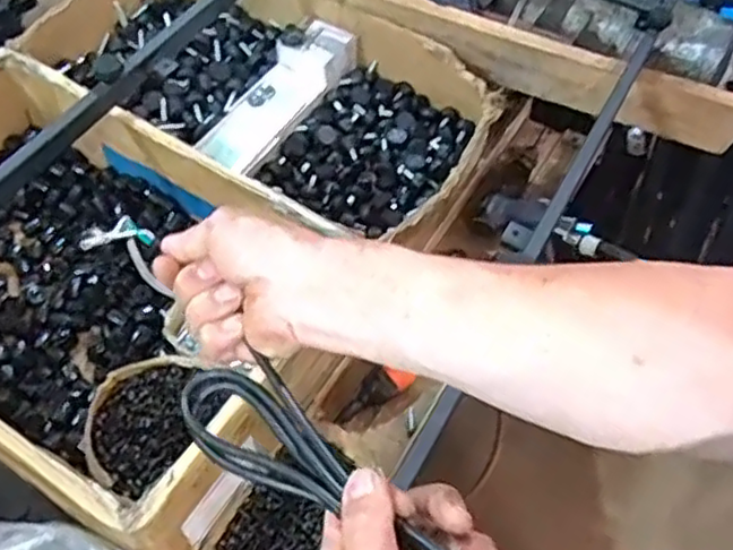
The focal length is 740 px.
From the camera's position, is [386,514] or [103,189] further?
[103,189]

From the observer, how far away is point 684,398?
37.1 centimetres

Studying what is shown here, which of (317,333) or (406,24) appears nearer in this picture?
(317,333)

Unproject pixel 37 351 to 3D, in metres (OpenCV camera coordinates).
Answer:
(-0.369, 0.085, 0.837)

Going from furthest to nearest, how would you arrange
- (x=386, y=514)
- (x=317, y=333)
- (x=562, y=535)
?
1. (x=562, y=535)
2. (x=317, y=333)
3. (x=386, y=514)

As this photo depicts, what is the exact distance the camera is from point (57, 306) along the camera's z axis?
2.855ft

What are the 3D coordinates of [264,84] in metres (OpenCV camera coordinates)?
(-0.140, -0.261, 1.002)

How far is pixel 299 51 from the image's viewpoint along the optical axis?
1011 mm

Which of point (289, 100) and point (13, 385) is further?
point (289, 100)

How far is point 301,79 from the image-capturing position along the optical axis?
3.313ft

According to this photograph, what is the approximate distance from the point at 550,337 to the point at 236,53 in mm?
837

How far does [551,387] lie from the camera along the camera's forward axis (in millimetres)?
400

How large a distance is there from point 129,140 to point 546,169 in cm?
61.9

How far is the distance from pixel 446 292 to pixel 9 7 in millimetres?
1484

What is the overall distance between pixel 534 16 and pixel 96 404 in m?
0.752

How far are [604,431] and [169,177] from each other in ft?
2.057

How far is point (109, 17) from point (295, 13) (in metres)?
0.272

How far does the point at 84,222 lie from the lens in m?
0.914

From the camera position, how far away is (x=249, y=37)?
1.101 metres

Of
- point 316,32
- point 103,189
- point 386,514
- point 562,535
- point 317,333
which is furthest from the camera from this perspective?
point 562,535

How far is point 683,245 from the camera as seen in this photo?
1.970 metres

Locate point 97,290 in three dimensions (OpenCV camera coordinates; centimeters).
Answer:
(-31.8, 1.8, 87.9)

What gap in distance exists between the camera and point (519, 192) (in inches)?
40.21
